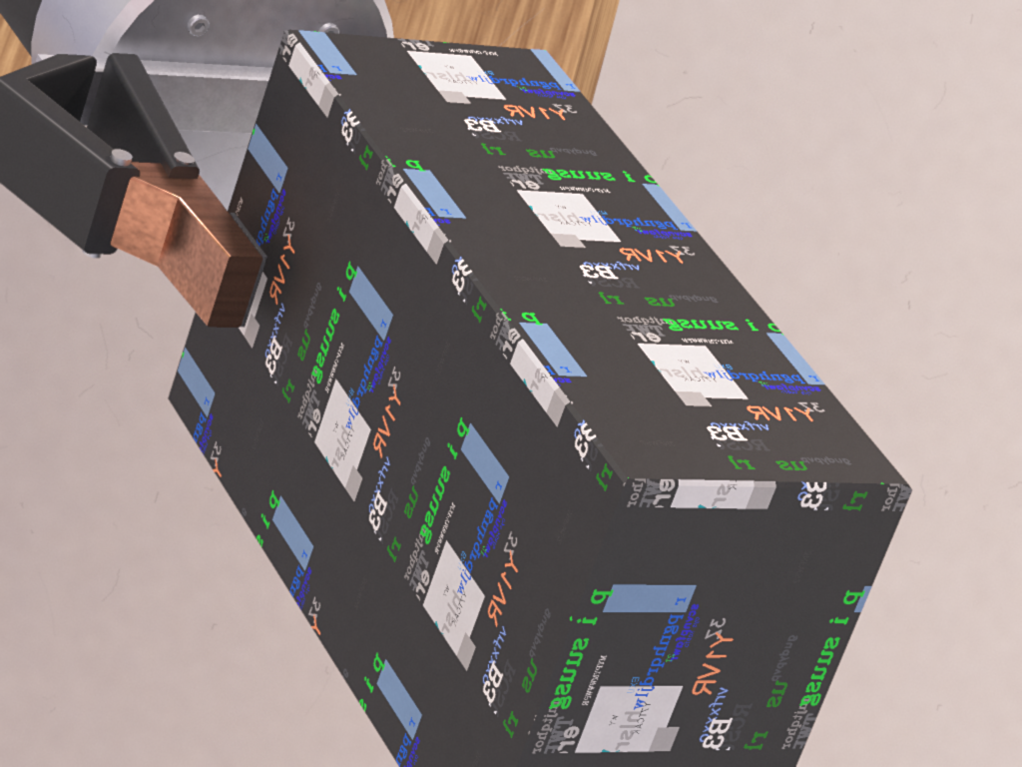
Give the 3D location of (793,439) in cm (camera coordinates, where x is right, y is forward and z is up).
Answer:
(5.4, 80.4, -1.1)

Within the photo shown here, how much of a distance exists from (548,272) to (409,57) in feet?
0.28

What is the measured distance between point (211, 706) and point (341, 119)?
114.5 cm

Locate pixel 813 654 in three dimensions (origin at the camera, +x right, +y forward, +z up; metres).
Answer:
(0.059, 0.818, -0.053)

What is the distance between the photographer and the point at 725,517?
78.6 centimetres

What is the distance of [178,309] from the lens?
2.14 meters

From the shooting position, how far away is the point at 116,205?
2.956ft

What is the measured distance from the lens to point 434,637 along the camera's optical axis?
829 mm

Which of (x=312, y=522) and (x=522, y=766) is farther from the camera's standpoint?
(x=312, y=522)

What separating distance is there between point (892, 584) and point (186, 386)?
1.09 metres

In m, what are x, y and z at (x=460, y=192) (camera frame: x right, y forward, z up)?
(-0.010, 0.851, 0.039)

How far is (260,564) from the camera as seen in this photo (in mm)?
2037

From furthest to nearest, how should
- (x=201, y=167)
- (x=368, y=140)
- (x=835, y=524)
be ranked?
(x=201, y=167) → (x=368, y=140) → (x=835, y=524)

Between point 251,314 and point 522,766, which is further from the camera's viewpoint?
point 251,314

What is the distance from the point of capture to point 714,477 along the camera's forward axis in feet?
2.56

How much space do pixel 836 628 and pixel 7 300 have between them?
1384 millimetres

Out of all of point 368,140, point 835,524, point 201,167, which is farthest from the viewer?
point 201,167

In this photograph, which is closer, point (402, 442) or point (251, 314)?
point (402, 442)

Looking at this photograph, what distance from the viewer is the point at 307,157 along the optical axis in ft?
2.89

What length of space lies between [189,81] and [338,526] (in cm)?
13.8

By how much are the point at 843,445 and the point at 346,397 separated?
0.370 ft

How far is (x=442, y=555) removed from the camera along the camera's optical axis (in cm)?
82.8

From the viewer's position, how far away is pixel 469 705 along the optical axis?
817 mm
